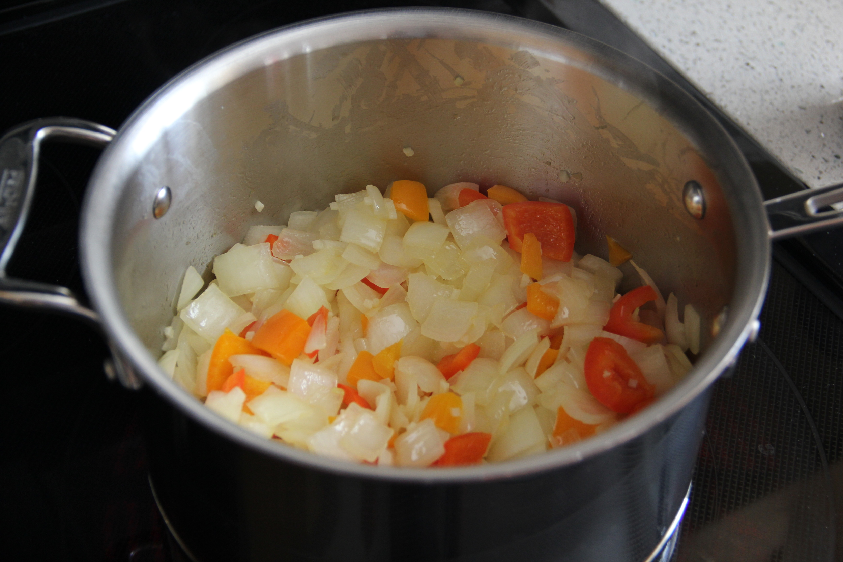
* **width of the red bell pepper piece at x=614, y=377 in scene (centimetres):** 1.8
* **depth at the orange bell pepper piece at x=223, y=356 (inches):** 12.9
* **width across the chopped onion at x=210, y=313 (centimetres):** 1.8
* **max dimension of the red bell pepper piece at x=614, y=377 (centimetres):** 2.7
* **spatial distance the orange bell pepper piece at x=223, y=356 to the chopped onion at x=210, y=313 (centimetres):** 2.4
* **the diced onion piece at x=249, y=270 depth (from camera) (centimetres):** 35.8
